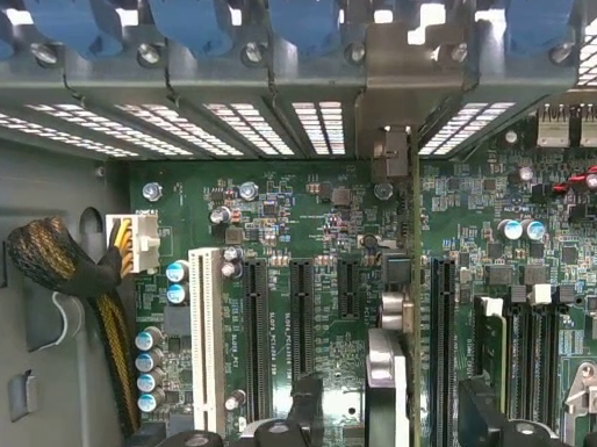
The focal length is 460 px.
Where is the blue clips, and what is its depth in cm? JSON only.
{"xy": [304, 7], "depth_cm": 7.6}
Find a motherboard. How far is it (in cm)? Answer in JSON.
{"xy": [308, 235], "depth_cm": 20.1}
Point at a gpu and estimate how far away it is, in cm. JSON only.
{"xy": [388, 422], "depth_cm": 13.3}
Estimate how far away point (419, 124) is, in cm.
12.8
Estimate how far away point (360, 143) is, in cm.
15.7
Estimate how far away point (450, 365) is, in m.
0.201
